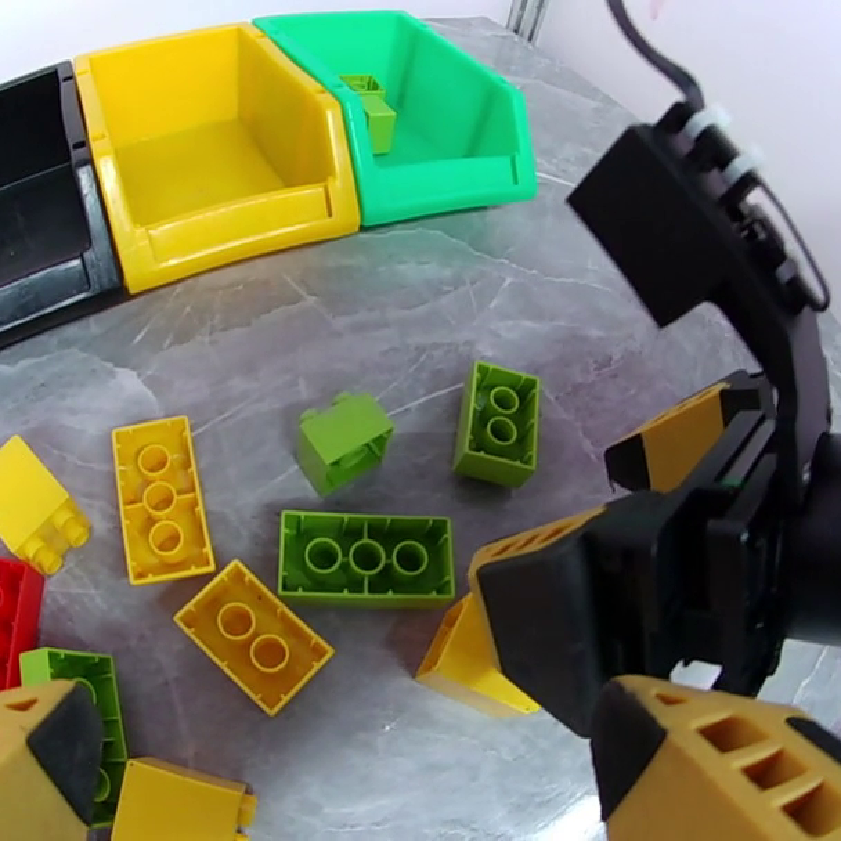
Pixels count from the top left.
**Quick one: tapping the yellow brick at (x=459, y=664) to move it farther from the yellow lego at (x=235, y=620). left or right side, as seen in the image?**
left

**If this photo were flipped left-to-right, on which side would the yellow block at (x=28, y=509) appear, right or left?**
right

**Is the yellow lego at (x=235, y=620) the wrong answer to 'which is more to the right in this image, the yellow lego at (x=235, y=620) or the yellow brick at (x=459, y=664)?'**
yes

